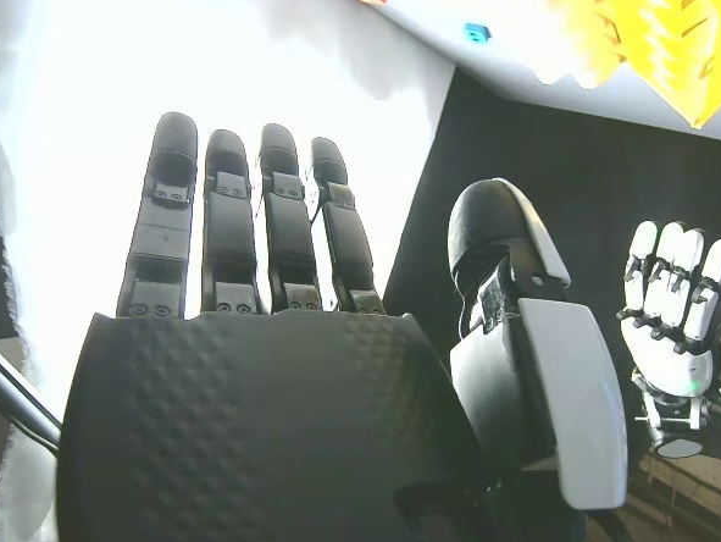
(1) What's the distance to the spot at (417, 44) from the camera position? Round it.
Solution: 68 cm
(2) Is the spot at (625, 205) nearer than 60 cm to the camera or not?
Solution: no
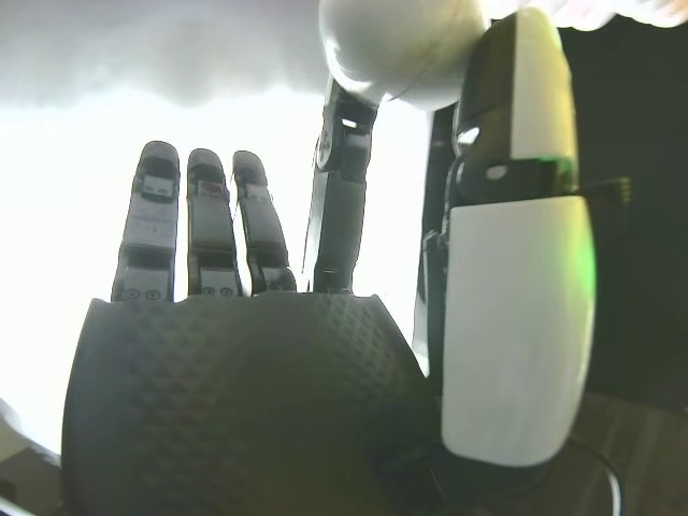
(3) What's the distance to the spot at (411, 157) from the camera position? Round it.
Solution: 66 cm
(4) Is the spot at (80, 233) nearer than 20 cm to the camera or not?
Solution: no
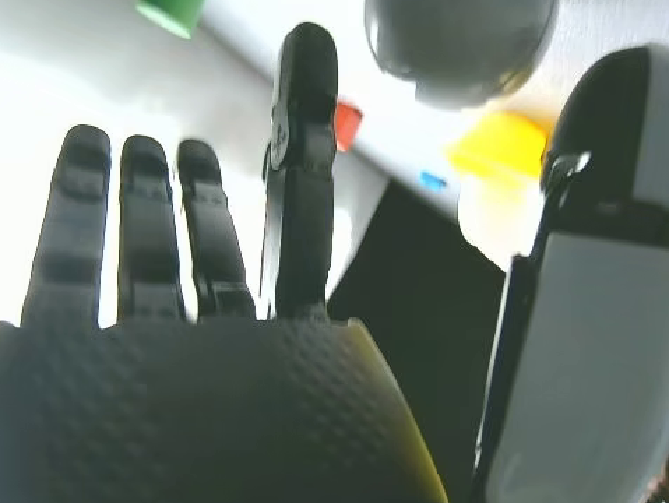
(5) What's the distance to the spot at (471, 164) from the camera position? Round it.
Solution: 25 cm
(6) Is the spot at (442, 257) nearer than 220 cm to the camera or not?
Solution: yes
